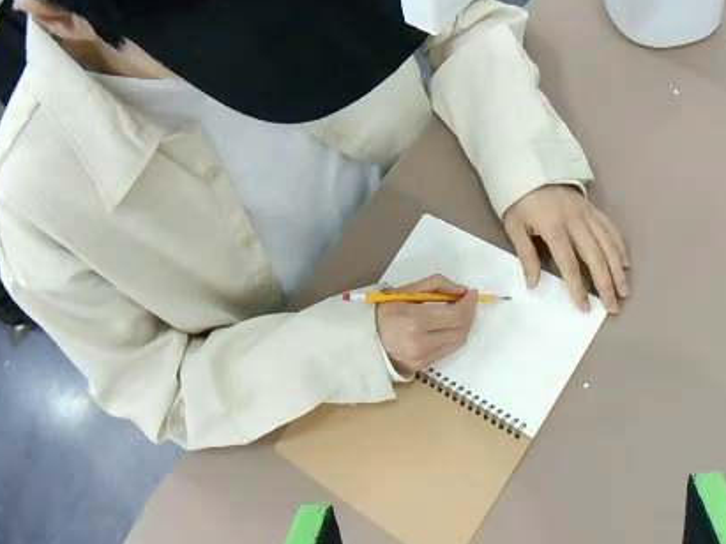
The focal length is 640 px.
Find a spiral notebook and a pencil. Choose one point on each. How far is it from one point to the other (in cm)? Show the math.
Spiral notebook: pixel (423, 463), depth ≈ 56.6 cm
Pencil: pixel (430, 299), depth ≈ 54.4 cm
Offset across the image ≈ 14.8 cm
Depth offset = 56.6 - 54.4 = 2.2 cm
Total distance = sqrt(offset across the image^2 + depth offset^2) = sqrt(14.8^2 + 2.2^2) = 15.0 cm
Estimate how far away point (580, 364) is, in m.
0.563
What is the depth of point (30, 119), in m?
0.411
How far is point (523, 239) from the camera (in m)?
0.585
